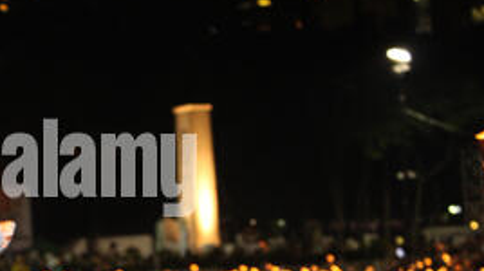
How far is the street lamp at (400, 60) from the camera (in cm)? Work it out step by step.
Edges: (399, 46), (399, 75)
True span ≈ 31.1 cm
Span in pixels = 75 - 46 = 29 px
Focal length ≈ 1110 px
Depth = focal length * true span / span in pixels = 1110 * 31.1 / 29 = 1190.4 cm
